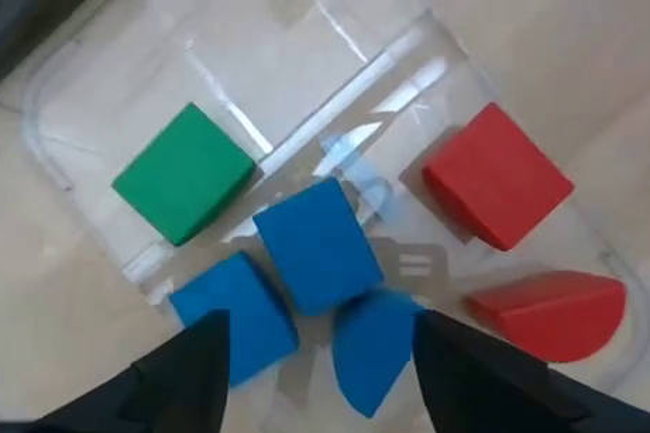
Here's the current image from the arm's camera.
**Question:** Would an arrow drawn from the gripper pointing toward the red block @ 495,182 aim to the right or left?
**Answer:** right

**Question:** If the picture were mirrored top-to-bottom, would the red block @ 495,182 then sit nearer the bottom edge than the short blue block @ 377,319?
**Answer:** yes

**Question:** If the gripper and the red block @ 495,182 were listed in the camera's left-to-right order, would the red block @ 495,182 come last?
**Answer:** yes

**Question:** To push the short blue block @ 377,319 away from the green block @ 185,177, should I put my hand on the right or left side of the short blue block @ 377,319, as seen from the camera?
**Answer:** left

**Question:** If a cloth were dragged sideways across the view toward the right, which would be the final one it met, the green block @ 185,177 or the short blue block @ 377,319?
**Answer:** the short blue block

